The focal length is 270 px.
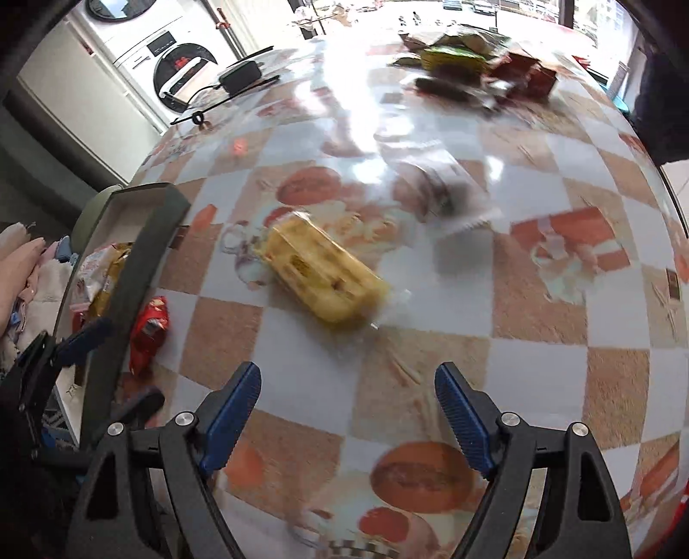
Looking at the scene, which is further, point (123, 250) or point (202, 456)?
point (123, 250)

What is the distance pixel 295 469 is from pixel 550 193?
0.24 meters

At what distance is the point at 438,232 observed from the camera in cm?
14.9

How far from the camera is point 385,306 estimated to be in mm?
143

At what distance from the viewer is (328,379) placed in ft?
0.45

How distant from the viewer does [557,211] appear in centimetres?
13.2

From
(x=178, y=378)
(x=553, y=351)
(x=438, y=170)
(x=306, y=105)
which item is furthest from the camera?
(x=306, y=105)

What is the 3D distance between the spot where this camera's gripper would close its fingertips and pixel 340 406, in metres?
0.02

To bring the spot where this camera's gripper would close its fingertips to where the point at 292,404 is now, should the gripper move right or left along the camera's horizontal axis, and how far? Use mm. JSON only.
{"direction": "left", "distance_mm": 32}

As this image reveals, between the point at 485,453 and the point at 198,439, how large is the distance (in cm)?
8.8

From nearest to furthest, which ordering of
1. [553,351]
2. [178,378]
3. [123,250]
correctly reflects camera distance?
[553,351] → [178,378] → [123,250]

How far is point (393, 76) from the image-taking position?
0.746ft

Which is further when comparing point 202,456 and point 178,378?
point 178,378

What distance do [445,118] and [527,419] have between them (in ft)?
0.76

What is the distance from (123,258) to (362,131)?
0.854ft

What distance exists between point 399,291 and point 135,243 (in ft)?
0.74

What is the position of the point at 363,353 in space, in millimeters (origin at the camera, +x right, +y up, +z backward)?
(9, -31, -137)

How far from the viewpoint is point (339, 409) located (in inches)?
5.13

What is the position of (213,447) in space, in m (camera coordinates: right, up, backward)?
(-0.042, -0.048, -0.066)

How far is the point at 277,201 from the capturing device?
19.1 cm

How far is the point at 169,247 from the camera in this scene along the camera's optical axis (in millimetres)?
214

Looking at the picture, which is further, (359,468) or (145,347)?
(145,347)

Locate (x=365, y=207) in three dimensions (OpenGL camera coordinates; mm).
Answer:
(12, 57, -168)

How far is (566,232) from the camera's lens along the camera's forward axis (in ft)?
0.41

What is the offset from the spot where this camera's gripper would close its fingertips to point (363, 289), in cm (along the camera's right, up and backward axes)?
(0.7, 3.9, -0.5)

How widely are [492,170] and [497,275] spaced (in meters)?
0.08

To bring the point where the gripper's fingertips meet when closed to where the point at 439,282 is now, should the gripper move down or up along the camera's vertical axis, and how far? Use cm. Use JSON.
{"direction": "up", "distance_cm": 4.3}
